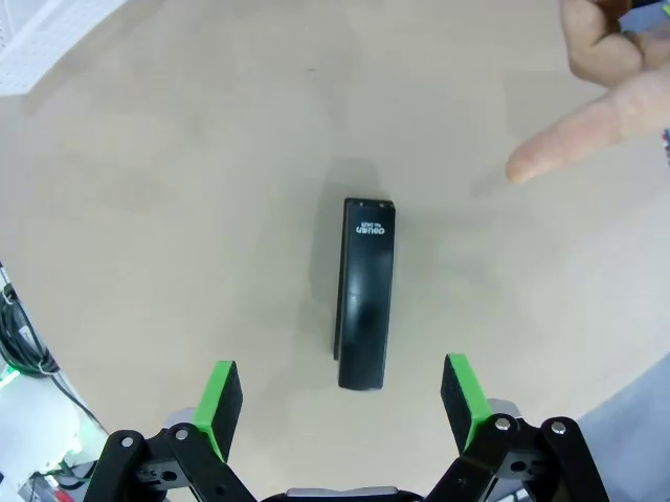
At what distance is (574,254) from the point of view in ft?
0.848

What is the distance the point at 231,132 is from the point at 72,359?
10.17 inches

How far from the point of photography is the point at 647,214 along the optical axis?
0.248m

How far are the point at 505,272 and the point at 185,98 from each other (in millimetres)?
261

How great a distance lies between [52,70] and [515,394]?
0.483 metres

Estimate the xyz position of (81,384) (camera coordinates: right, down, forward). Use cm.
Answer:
(-24.7, 12.2, 29.7)

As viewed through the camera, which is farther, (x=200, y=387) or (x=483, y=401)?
(x=200, y=387)

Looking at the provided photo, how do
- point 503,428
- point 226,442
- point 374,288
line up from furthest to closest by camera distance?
point 374,288 → point 226,442 → point 503,428

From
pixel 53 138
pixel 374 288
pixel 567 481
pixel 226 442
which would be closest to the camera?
pixel 567 481

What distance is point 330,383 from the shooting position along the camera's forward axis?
0.288 metres

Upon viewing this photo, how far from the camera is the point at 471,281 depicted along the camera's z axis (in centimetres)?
26.5

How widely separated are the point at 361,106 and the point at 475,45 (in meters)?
0.094

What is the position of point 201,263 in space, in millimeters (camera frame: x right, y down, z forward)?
(-97, 3, 264)

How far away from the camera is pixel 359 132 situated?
0.788 ft

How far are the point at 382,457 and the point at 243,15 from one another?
1.225 ft

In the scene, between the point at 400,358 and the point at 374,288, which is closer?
the point at 374,288

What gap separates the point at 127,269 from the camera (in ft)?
0.876

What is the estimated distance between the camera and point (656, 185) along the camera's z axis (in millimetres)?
241

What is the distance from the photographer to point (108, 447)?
0.082 m

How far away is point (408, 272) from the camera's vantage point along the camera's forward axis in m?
0.264

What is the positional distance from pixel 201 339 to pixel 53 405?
0.383 metres

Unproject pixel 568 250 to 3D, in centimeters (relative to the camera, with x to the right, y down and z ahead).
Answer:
(18.1, -0.6, 25.8)

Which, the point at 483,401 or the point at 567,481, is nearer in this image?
the point at 567,481
